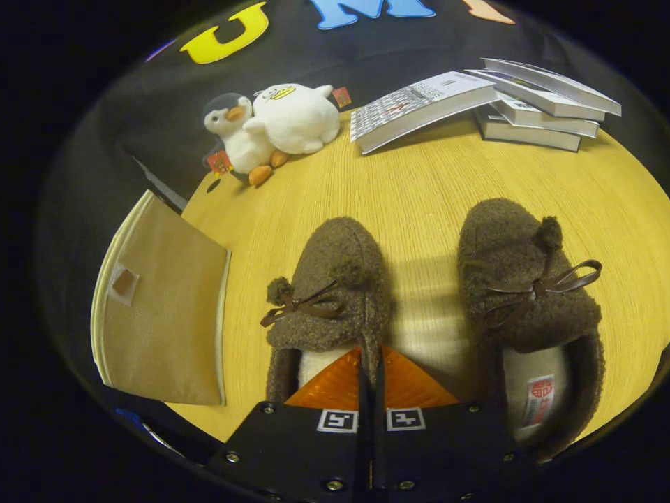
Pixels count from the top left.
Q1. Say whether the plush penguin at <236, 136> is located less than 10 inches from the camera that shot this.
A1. no

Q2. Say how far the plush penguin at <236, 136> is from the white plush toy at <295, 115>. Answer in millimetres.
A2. roughly 122 millimetres

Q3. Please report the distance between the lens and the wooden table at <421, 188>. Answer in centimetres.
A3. roughly 24.6 centimetres

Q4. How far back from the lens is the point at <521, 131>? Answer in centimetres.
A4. roughly 19.4 centimetres

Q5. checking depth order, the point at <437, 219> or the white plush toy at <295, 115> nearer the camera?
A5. the point at <437, 219>

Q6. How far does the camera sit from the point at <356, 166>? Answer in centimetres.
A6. roughly 32.4 centimetres

